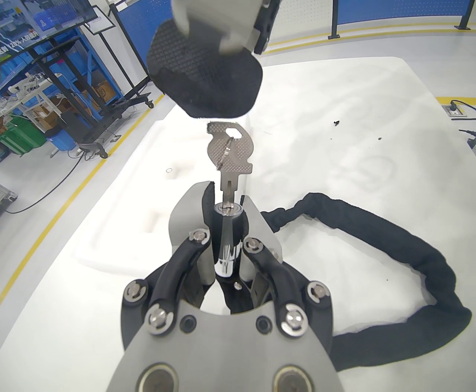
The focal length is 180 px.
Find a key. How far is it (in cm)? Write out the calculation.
Pixel: (228, 154)
Edges: (215, 165), (252, 165)
Size in the image = 252 − 215 = 37 px
Physical size ≈ 2.2 cm
Distance from the camera = focal length × physical size / size in the image = 180 × 2.2 / 37 = 10.7 cm
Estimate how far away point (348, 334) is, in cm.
13.6
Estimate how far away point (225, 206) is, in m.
0.109
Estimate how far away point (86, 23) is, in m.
1.820
